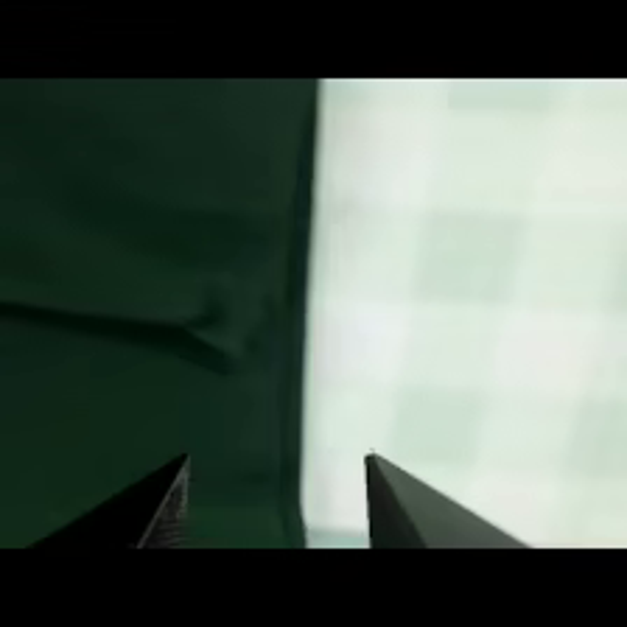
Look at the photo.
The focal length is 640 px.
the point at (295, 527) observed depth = 12.2 in
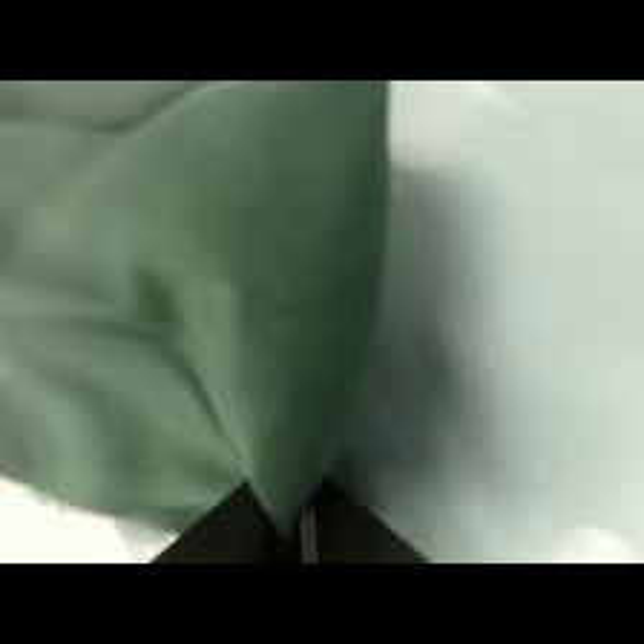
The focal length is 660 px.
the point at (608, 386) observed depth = 5.6 in
